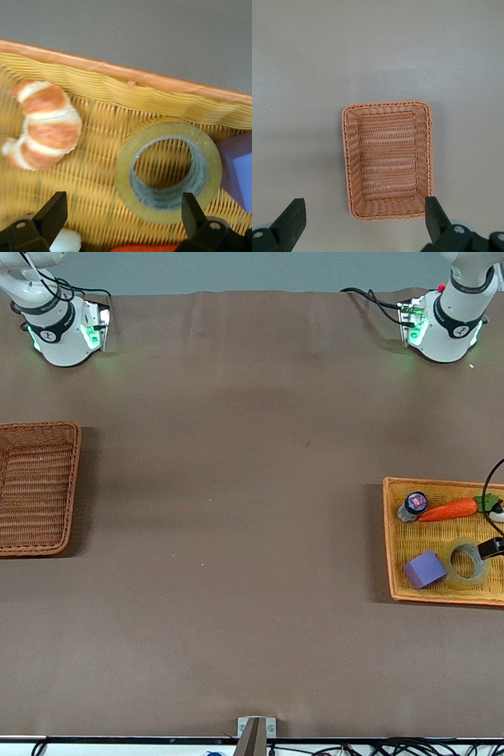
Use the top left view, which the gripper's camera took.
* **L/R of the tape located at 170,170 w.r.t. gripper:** Right.
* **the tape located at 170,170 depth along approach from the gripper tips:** 100 millimetres.
